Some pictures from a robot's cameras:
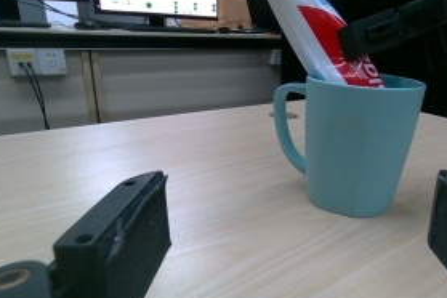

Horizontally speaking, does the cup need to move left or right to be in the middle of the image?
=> left
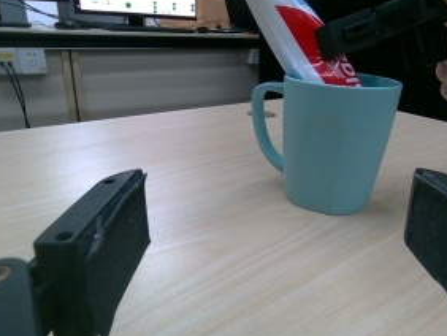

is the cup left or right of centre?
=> right
